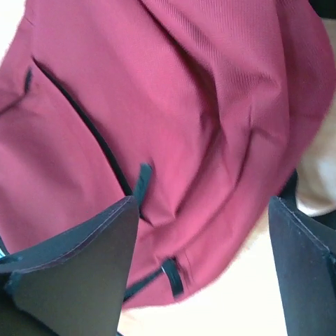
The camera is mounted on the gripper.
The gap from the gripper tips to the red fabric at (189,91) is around 8 cm.
